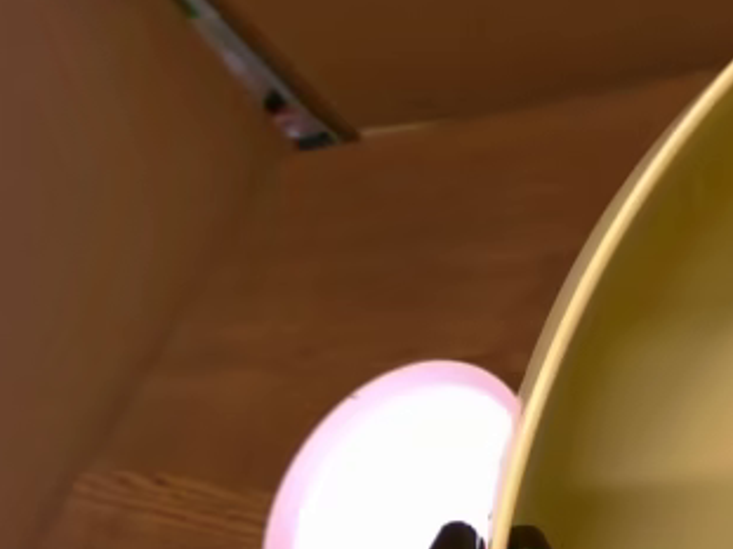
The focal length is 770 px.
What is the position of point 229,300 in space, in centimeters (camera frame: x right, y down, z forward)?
(-12.2, 2.4, 73.4)

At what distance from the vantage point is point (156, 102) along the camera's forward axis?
755mm

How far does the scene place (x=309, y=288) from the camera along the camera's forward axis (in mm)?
669

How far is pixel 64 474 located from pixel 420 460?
1.194ft

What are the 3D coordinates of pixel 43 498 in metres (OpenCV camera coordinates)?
(-0.262, 0.186, 0.675)

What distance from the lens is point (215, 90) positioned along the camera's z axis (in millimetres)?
801

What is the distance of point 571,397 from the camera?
99 mm

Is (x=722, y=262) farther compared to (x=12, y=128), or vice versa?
(x=12, y=128)

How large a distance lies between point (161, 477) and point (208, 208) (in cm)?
28.0

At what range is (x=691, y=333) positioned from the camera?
10.5 cm

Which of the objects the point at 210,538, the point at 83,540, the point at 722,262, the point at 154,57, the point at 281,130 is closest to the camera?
the point at 722,262

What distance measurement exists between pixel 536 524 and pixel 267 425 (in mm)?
499

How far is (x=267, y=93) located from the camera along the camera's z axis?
83.0 cm

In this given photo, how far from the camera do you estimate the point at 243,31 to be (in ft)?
2.542

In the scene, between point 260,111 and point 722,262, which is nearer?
point 722,262

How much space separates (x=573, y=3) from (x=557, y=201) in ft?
0.491

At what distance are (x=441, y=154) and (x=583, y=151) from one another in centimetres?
15.0

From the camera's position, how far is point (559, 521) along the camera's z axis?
0.103 meters

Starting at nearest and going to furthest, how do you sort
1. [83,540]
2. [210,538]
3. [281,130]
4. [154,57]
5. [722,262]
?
1. [722,262]
2. [210,538]
3. [83,540]
4. [154,57]
5. [281,130]

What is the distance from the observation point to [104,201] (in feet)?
2.356

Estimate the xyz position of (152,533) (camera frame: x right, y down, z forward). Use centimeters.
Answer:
(-15.4, 19.0, 58.5)

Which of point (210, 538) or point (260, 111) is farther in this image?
point (260, 111)

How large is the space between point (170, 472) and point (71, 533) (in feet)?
0.329
